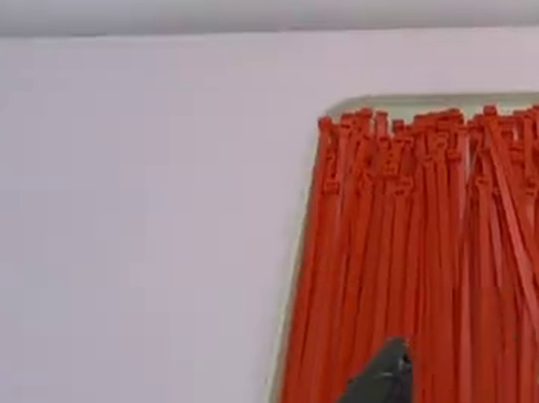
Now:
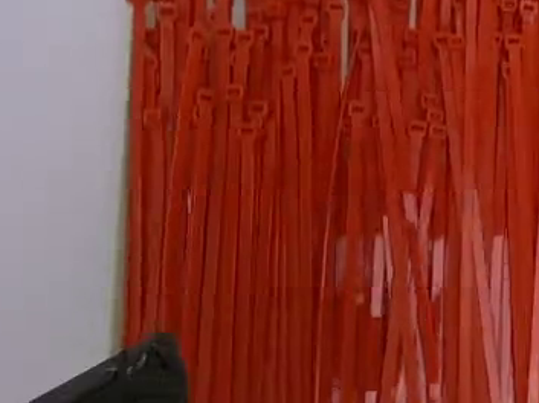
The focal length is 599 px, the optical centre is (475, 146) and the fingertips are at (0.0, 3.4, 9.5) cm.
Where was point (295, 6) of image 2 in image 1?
[432, 130]
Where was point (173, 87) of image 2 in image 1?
[345, 172]
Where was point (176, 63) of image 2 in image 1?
[347, 159]
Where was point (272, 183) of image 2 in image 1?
[418, 225]
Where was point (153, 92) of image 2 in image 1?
[330, 174]
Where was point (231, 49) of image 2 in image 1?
[387, 151]
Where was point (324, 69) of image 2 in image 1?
[455, 160]
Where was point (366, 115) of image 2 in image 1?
[489, 186]
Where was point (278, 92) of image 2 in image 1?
[422, 173]
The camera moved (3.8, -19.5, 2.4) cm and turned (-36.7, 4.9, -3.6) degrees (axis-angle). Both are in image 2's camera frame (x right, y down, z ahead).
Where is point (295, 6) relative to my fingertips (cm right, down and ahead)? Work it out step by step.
Same point in image 1: (432, 130)
Lens distortion: small
Without the rotation = (432, 130) rotated by (36.7, -4.9, 3.6) degrees = (375, -335)
Parallax in y = -335 - 6 = -341 px
Pixels from centre = -335 - 146 = -481 px
Depth = (focal length * move down - pixels from centre * move ahead) / parallax = (599 * (-19.5) - (-481) * 2.4) / (-341) = (-11680.5 - (-1154.4)) / (-341) = -10526.1 / (-341) = 30.9 cm
Right of the camera = (x - centre x) * depth / focal length = (295 - 475) * 30.9 / 599 = -9.3 cm
Down from the camera = (y - centre y) * depth / focal length = (6 - 146) * 30.9 / 599 = -7.2 cm
From the fingertips = (right, down, depth) - fingertips = (-9.3, -7.2, 30.9) - (0.0, 3.4, 9.5) = (-9.3, -10.6, 21.4) cm
Between the fingers? no
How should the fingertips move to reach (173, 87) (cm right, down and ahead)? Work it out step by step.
Same point in image 1: (345, 172)
Lens distortion: small
Without the rotation = (345, 172) rotated by (36.7, -4.9, 3.6) degrees = (266, -280)
Parallax in y = -280 - 87 = -367 px
Pixels from centre = -280 - 146 = -426 px
Depth = (focal length * move down - pixels from centre * move ahead) / parallax = (599 * (-19.5) - (-426) * 2.4) / (-367) = (-11680.5 - (-1022.4)) / (-367) = -10658.1 / (-367) = 29.0 cm
Right of the camera ≈ -14.8 cm
Down from the camera ≈ -2.9 cm
From the fingertips = (right, down, depth) - fingertips = (-14.8, -2.9, 29.0) - (0.0, 3.4, 9.5) = (-14.8, -6.3, 19.5) cm
Between the fingers? no
